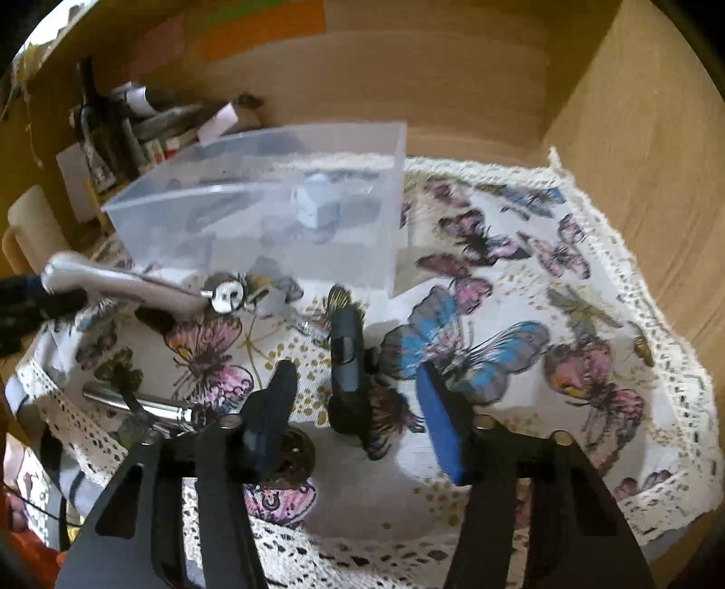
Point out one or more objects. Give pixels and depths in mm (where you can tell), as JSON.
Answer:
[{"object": "wooden side wall", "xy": [634, 181]}, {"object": "metal cylinder", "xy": [141, 406], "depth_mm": 108}]

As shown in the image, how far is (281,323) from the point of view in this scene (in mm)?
164

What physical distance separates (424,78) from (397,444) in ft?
1.352

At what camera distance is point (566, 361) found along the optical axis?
11.8 centimetres

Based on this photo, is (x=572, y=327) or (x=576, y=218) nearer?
(x=572, y=327)

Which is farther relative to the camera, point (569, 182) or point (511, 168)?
point (511, 168)

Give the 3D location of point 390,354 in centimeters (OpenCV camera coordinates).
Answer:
(1.8, 2.9, 14.6)

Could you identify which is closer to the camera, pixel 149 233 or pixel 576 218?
pixel 149 233

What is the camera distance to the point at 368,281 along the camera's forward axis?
17.7 centimetres

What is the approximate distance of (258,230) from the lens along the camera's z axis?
162 mm

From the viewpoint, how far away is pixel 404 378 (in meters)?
0.136

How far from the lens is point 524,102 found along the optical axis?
0.268 meters

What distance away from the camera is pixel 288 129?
9.71 inches

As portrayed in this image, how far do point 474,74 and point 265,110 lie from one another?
314 millimetres

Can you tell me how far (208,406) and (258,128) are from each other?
402mm

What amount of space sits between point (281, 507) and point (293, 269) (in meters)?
0.142

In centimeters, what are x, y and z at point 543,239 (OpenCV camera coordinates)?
(17.5, -5.6, 21.3)

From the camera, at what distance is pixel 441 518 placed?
7.8 centimetres
